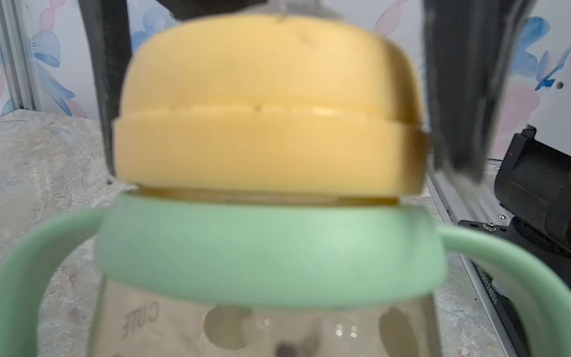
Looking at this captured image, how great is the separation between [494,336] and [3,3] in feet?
2.690

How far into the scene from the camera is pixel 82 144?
0.540 meters

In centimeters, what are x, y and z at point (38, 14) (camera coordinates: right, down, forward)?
(-44.1, -27.4, 61.7)

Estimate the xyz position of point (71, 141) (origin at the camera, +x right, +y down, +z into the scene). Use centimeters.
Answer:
(-33.0, -5.3, 54.6)

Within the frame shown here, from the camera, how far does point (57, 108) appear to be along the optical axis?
691 mm

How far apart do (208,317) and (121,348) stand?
0.043 ft

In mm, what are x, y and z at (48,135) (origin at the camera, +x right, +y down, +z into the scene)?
(-371, -63, 552)

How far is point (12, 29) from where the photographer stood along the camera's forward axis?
24.29 inches

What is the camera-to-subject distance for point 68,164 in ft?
1.606

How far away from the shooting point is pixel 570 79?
0.292 meters

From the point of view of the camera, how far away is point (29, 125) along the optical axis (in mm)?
574

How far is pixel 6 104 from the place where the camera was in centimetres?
65.2

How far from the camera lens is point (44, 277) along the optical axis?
0.247 feet

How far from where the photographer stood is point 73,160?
1.634ft
